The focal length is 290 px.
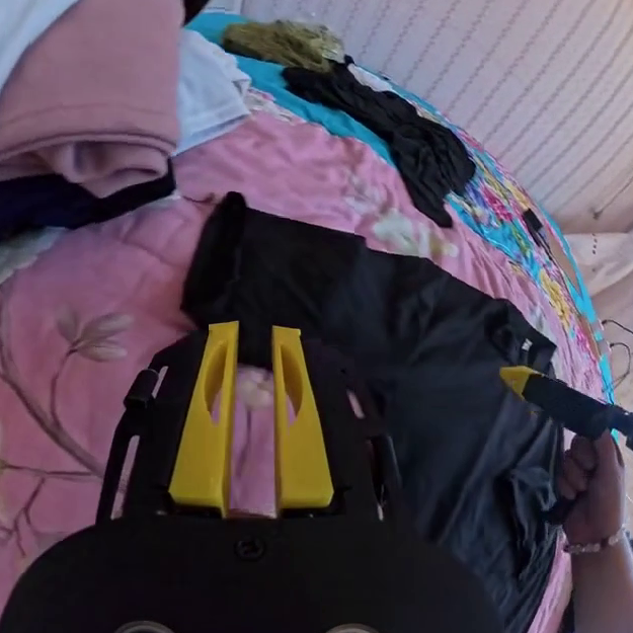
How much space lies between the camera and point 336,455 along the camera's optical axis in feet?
0.232

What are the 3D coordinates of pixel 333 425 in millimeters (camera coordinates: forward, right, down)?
(79, 6, 31)

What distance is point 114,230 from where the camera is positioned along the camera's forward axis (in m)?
0.214

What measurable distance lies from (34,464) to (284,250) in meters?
0.275

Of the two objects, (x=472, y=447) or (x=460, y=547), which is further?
(x=472, y=447)

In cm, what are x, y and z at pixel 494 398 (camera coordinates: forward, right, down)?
(35.3, 25.2, 10.9)

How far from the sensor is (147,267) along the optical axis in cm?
21.3

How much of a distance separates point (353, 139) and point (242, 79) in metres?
0.246

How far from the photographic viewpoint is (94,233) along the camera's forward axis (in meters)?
0.204

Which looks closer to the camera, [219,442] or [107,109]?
[219,442]

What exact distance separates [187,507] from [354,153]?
53.0 centimetres

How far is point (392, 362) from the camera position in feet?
0.924

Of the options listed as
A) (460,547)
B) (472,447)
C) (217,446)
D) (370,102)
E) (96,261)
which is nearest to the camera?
(217,446)

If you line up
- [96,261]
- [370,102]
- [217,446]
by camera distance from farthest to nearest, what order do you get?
1. [370,102]
2. [96,261]
3. [217,446]

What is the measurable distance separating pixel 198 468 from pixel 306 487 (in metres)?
0.027

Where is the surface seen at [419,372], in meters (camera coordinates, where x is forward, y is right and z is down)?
(0.297, 0.112, 0.058)

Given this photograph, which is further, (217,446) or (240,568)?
(217,446)

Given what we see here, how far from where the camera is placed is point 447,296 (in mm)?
367

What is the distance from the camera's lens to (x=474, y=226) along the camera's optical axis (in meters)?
0.588

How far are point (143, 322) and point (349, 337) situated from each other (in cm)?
18.2

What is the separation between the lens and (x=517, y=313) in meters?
0.425

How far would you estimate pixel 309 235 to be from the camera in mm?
299

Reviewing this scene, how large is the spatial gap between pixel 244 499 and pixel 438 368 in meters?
0.248
